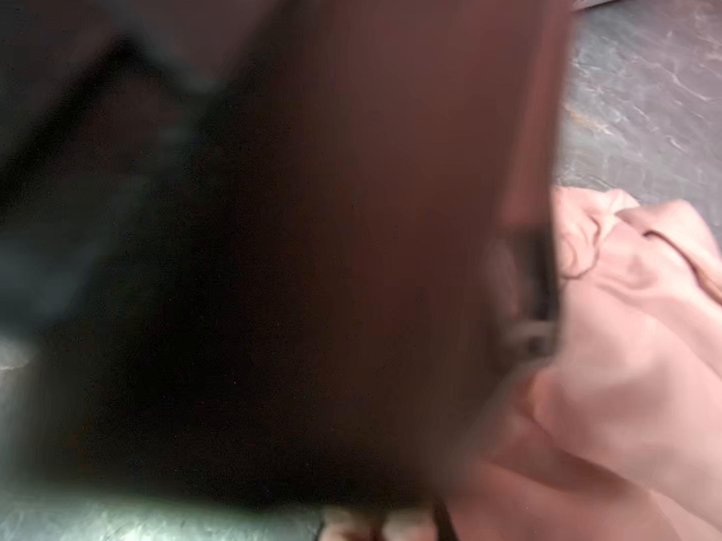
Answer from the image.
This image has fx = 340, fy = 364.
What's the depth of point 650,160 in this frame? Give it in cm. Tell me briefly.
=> The range from the camera to point 650,160 is 21.0 centimeters.
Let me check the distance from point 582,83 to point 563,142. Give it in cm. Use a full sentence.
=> Taking depth into account, point 582,83 and point 563,142 are 6.4 centimeters apart.
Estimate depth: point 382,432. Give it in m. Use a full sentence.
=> From the viewpoint of this photo, point 382,432 is 0.118 meters away.
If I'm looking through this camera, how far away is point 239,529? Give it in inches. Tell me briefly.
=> The distance from the camera to point 239,529 is 5.0 inches.
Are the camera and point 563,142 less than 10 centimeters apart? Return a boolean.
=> False
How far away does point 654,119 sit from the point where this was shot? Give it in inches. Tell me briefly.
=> Point 654,119 lies at roughly 8.8 inches from the camera.
